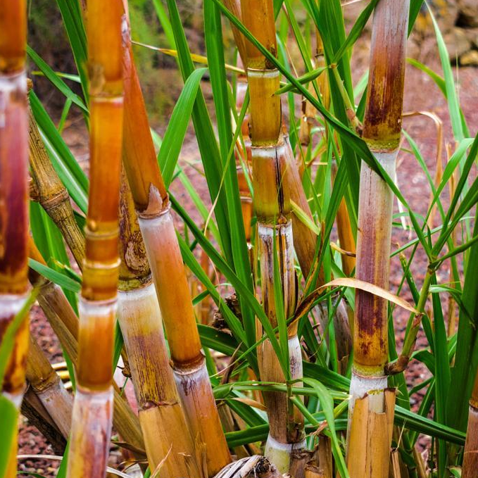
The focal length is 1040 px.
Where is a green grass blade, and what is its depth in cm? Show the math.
Location: (178, 125)
Edge pixels: (165, 186), (196, 69)
Size in pixels = sqrt((196 - 165)^2 + (186 - 69)^2) = 121 px
Actual size ≈ 14.4 cm
Depth = focal length * actual size / size in pixels = 1040 * 14.4 / 121 = 123.8 cm
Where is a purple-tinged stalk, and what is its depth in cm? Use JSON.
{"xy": [152, 360], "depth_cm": 117.3}
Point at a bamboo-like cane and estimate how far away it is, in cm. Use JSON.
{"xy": [101, 200], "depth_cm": 89.3}
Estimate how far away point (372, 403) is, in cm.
122.5
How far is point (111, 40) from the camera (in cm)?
87.3
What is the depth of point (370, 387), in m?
1.223
